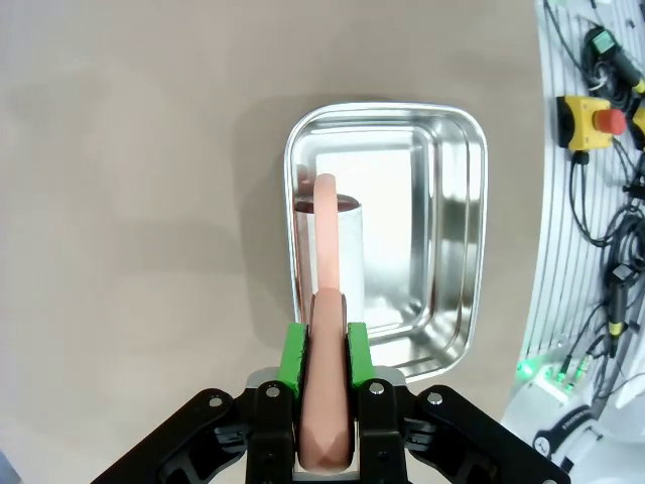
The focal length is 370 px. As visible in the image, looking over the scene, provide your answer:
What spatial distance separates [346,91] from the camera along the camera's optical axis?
235 mm

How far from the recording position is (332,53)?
225 millimetres

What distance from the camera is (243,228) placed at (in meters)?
0.245

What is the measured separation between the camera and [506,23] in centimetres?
24.4

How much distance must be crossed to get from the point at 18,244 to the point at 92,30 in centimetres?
16.3

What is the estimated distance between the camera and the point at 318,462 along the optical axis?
9.4 centimetres

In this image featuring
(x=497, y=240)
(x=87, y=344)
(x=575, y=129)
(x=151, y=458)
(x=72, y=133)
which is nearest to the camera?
(x=151, y=458)

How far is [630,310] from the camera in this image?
0.614m

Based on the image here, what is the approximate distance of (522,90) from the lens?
263 millimetres

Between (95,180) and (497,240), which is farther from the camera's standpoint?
(497,240)

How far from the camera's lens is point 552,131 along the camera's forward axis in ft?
1.475

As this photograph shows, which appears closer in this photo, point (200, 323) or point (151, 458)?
point (151, 458)

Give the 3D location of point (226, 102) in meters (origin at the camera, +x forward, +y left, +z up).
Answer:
(0.220, 0.062, 0.094)

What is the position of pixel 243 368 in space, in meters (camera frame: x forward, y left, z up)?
(0.274, 0.062, -0.095)

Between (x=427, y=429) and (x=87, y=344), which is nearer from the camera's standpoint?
(x=427, y=429)

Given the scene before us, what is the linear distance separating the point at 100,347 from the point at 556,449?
0.645m

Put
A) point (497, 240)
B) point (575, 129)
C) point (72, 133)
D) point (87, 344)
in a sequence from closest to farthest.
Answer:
point (72, 133) → point (87, 344) → point (497, 240) → point (575, 129)

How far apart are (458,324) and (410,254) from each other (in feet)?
0.213

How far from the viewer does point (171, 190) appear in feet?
0.745

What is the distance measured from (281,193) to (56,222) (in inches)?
6.50

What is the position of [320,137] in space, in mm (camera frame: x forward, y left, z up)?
(236, 1, 73)

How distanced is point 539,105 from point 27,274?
448 millimetres

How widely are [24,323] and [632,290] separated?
0.970 metres
